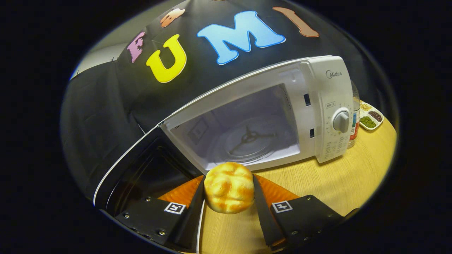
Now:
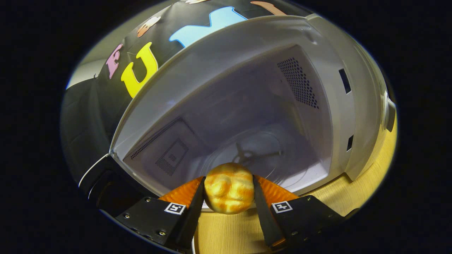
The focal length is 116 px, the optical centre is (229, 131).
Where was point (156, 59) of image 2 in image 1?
[185, 50]
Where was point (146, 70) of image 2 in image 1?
[174, 59]
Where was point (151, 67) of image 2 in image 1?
[180, 57]
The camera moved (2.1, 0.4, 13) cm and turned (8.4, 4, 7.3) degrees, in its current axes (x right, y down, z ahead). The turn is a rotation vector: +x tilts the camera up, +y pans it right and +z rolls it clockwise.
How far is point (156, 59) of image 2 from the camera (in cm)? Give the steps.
Same point in image 1: (185, 50)
Lens distortion: too large to triangulate
Estimated depth ≈ 34.8 cm
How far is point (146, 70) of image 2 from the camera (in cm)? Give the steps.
Same point in image 1: (174, 59)
Lens distortion: too large to triangulate
Estimated depth ≈ 37.2 cm
